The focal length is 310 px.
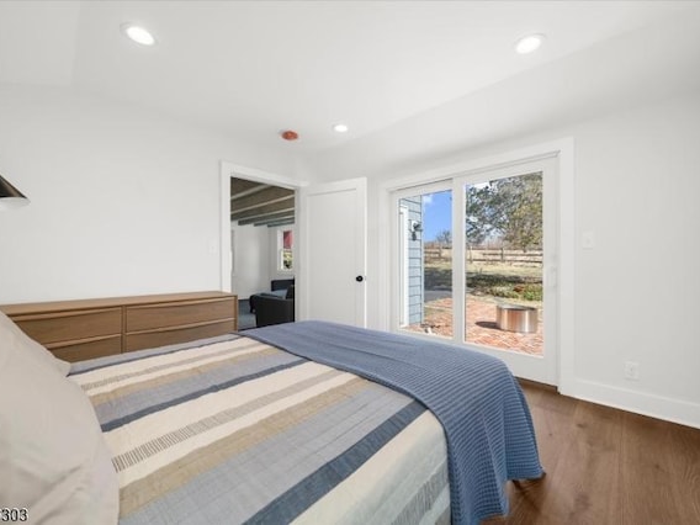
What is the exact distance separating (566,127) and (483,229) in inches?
38.8

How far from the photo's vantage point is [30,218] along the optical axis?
2.14 m

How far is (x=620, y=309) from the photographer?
6.97 feet

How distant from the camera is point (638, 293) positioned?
6.76 feet

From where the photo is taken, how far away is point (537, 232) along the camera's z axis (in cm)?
255

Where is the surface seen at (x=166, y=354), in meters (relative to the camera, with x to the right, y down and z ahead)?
(-0.81, 0.41, 1.39)

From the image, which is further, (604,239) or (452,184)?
(452,184)

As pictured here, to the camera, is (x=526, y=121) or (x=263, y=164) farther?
(x=263, y=164)

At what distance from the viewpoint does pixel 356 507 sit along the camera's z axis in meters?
0.60

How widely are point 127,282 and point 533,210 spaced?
11.1 ft

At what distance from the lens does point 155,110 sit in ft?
8.57

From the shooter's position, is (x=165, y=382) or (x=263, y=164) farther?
(x=263, y=164)

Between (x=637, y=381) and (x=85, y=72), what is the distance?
4212 millimetres

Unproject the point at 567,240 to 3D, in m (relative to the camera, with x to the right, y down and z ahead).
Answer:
(1.66, -0.16, 2.32)

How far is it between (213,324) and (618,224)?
123 inches

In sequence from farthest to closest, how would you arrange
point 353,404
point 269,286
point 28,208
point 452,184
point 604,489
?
point 269,286, point 452,184, point 28,208, point 604,489, point 353,404

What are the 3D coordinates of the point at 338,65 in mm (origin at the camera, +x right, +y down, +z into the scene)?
(-71, -1245, 1963)

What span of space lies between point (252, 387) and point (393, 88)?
2.10 m

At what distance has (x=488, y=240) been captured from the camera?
284 cm

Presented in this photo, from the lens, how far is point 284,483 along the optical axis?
24.2 inches

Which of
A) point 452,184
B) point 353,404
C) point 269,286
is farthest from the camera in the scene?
point 269,286

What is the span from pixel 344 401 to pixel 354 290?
2257mm

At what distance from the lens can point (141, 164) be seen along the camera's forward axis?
2606mm
